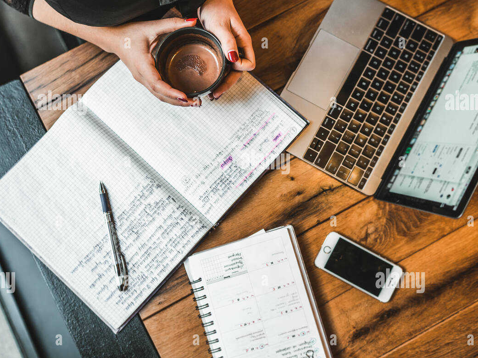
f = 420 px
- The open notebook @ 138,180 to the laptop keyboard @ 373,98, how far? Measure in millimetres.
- 379 mm
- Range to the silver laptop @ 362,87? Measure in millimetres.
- 648 mm
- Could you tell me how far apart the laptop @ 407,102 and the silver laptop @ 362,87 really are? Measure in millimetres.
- 76 mm
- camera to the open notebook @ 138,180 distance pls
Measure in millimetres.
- 608 mm
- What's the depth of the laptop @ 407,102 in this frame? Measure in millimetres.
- 652 mm
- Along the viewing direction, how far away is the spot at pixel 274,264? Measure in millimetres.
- 624 mm
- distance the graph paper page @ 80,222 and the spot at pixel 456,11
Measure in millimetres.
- 668 mm
